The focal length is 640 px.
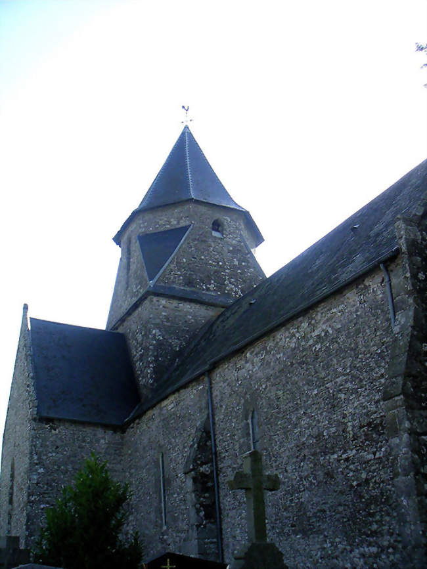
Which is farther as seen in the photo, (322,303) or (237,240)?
(237,240)

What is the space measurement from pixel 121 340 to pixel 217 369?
8939mm

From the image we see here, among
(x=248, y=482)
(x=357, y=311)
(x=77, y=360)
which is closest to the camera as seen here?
(x=248, y=482)

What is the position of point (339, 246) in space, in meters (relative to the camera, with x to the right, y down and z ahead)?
(2.99, -0.90, 15.20)

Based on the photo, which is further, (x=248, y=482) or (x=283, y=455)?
(x=283, y=455)

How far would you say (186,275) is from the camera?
2286 centimetres

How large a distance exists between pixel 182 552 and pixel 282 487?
389cm

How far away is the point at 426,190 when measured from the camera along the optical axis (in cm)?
1242

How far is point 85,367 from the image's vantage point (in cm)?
2189

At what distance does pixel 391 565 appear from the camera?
952 centimetres

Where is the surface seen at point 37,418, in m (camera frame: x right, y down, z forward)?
(-5.14, 3.90, 18.73)

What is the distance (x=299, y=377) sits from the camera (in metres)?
12.6

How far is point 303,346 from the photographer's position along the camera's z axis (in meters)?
12.6

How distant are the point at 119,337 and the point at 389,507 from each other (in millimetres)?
15449

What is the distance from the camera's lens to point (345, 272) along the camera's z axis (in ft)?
41.4

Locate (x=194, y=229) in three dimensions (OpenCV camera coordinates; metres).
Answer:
(-0.72, -2.06, 24.03)

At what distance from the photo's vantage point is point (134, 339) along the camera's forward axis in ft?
74.6

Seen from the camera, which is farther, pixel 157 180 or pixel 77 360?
pixel 157 180

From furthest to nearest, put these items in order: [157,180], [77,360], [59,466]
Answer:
[157,180] → [77,360] → [59,466]

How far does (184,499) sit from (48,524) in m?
3.74

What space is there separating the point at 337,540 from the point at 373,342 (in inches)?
133

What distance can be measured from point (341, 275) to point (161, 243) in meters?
12.2

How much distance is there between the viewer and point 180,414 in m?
16.8
